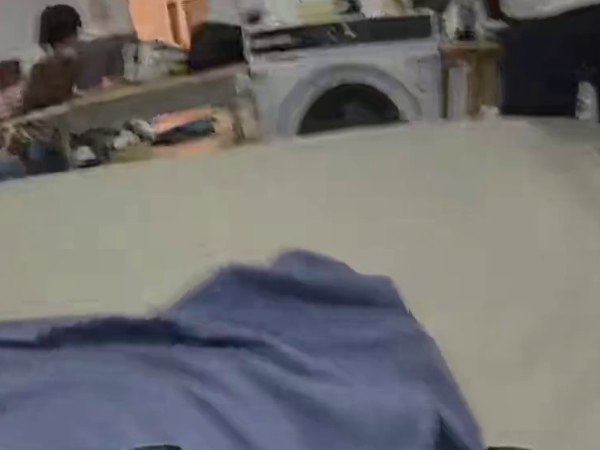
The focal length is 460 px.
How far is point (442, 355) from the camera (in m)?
0.328
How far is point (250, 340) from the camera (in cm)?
34.5
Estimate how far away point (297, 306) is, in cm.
37.8
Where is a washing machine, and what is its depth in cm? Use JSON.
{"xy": [360, 70], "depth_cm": 134.2}
